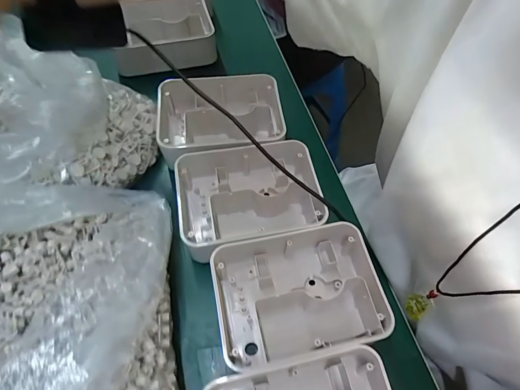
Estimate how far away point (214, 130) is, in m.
0.34
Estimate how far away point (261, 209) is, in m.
0.30
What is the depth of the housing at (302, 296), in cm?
27.5
